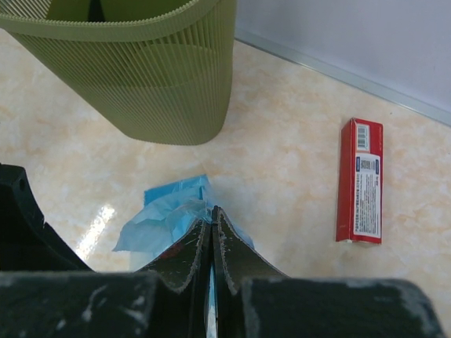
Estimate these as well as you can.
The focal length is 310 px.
how wide would u say the red box is
Roughly is fine. Say it as you would aloud. Six centimetres.
How far is the trash bin from where the picture was taken? Roughly is fine. Say it as you would aloud. Twenty-six centimetres.
Guess how far the red box is from the lens. Roughly is fine. Say it as you would aloud. Forty-four centimetres.
